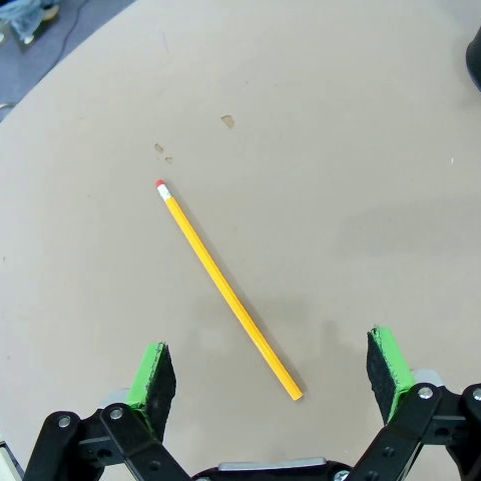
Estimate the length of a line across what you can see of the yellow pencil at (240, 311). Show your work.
Real size ≈ 18.5 cm
Edges: (157, 183), (298, 399)
Size in pixels = √((298 − 157)² + (399 − 183)²) = 258 px
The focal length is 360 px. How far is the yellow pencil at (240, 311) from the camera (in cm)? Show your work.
Distance = focal length × real size / size in pixels = 360 × 18.5 / 258 = 25.8 cm
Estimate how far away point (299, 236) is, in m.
0.25
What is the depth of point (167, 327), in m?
0.26
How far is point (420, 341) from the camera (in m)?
0.23
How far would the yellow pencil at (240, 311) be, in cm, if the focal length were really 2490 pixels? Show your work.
Distance = focal length × real size / size in pixels = 2490 × 18.5 / 258 = 178.5 cm
